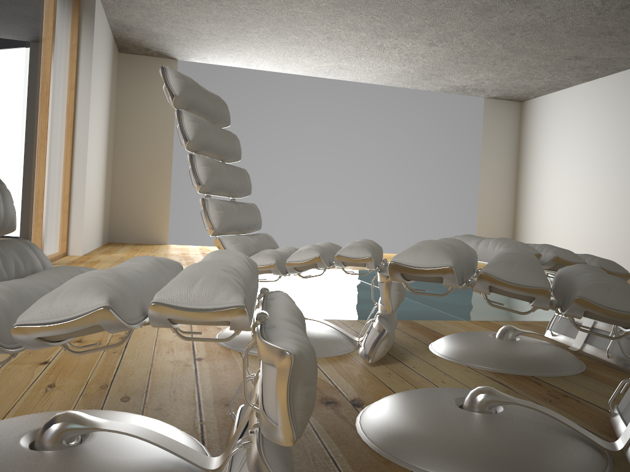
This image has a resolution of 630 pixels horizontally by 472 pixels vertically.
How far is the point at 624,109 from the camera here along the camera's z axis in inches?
257

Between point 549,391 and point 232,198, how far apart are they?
4.45ft

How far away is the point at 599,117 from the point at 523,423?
6803 millimetres

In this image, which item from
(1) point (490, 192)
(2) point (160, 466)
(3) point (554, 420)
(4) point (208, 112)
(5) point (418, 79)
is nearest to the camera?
(2) point (160, 466)

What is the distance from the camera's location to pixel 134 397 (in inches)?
53.4

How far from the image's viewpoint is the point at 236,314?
2.27 feet

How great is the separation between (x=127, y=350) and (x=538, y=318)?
2.14 m

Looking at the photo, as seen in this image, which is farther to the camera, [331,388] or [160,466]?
[331,388]

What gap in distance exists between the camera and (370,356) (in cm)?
175

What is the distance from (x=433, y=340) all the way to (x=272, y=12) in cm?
410

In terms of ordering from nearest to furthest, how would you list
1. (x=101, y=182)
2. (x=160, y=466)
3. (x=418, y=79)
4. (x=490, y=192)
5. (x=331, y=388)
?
(x=160, y=466) < (x=331, y=388) < (x=101, y=182) < (x=418, y=79) < (x=490, y=192)

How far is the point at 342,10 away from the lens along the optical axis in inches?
203

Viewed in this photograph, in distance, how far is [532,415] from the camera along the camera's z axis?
122 cm

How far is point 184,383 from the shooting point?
4.87ft

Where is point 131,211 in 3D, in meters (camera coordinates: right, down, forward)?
(-2.38, -0.10, 7.09)

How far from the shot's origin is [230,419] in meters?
1.25

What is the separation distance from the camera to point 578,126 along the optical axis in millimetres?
7289

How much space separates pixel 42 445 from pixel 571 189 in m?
7.56

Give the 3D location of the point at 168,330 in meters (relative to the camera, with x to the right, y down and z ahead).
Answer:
(-0.57, 0.43, 2.11)

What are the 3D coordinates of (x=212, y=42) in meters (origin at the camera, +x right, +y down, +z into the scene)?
(-1.20, -2.08, 6.39)

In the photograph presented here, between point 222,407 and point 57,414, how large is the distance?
452 mm

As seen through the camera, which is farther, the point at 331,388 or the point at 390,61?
the point at 390,61

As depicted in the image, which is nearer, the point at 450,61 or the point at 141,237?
the point at 450,61
